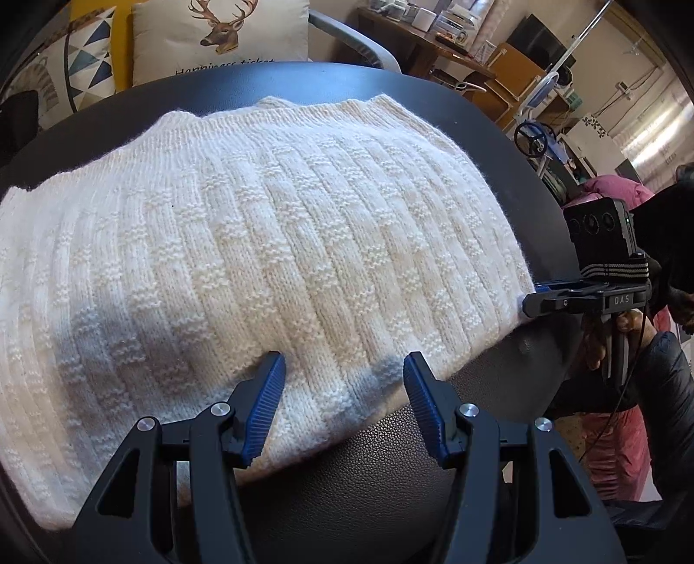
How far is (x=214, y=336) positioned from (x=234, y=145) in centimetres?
12.2

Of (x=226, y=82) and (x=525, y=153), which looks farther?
(x=525, y=153)

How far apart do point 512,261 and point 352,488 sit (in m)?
0.209

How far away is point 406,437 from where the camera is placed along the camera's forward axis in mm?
148

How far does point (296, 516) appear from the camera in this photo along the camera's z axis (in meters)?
0.110

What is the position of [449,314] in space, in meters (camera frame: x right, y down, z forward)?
(0.064, 0.014, 0.152)

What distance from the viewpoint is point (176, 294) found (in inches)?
3.92

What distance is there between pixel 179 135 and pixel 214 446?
198 mm

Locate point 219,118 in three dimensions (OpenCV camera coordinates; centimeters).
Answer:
(-9.6, -13.5, 16.0)

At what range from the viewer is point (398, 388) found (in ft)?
0.431

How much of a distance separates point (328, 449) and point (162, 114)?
327mm

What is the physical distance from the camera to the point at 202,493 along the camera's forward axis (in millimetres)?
42

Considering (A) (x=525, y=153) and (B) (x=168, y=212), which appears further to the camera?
(A) (x=525, y=153)

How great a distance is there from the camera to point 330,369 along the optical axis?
11.9 centimetres

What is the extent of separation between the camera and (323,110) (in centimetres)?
20.1

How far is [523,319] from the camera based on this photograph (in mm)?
189

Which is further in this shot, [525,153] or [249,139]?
[525,153]
